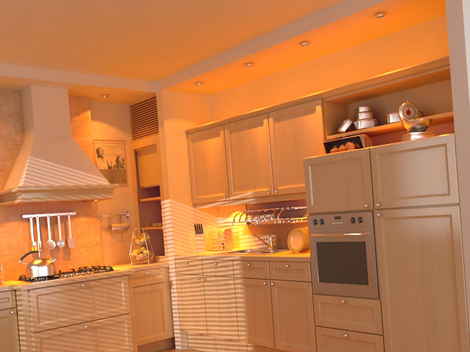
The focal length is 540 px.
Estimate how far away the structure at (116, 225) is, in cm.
564.7
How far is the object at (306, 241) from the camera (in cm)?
444.9
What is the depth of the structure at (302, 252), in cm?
446.2
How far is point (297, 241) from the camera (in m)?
4.407
